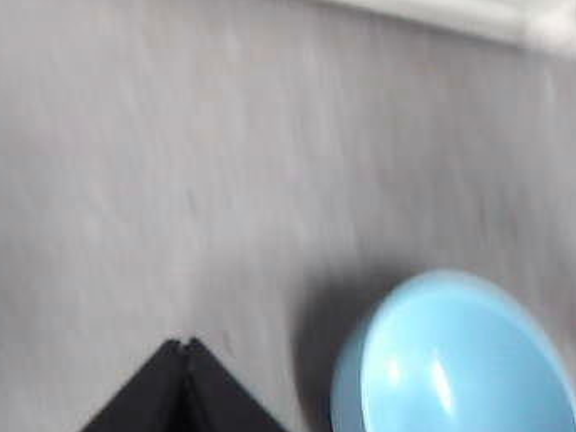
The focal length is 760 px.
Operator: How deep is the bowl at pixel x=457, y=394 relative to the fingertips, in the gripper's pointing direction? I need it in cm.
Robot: 21 cm
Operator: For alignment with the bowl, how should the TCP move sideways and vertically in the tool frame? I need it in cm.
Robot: right by 14 cm, down by 15 cm
